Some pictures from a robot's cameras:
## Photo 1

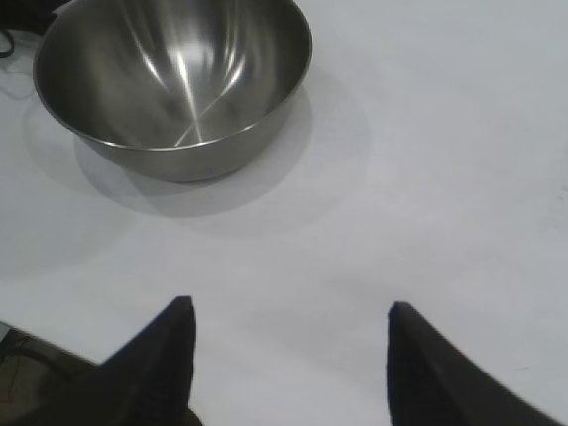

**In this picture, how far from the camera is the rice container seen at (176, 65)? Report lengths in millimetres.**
383 mm

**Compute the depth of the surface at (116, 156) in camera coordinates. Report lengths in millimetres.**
277 mm

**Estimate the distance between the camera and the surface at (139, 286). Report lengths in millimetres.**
290 mm

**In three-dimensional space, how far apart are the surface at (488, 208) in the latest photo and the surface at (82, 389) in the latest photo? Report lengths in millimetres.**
283 mm

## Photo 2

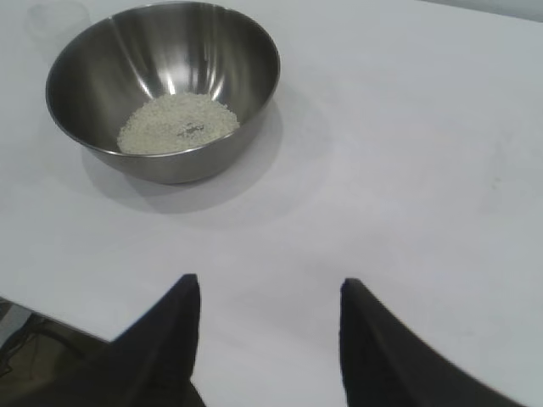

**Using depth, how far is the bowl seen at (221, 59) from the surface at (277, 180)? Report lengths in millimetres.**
110 mm

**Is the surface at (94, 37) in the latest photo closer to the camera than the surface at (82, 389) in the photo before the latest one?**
nope

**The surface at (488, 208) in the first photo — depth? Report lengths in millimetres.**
314 mm

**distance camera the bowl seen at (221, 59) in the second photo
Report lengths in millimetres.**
347 mm

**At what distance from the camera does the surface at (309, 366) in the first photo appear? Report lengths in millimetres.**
262 mm

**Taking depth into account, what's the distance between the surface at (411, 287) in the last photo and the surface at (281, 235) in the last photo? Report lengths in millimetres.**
88 mm

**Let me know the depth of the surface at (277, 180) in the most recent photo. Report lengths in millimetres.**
319 mm

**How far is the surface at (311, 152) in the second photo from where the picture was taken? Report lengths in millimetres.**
334 mm

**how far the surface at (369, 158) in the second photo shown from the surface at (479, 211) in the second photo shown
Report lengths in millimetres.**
84 mm

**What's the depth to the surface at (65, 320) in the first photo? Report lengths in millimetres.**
280 mm

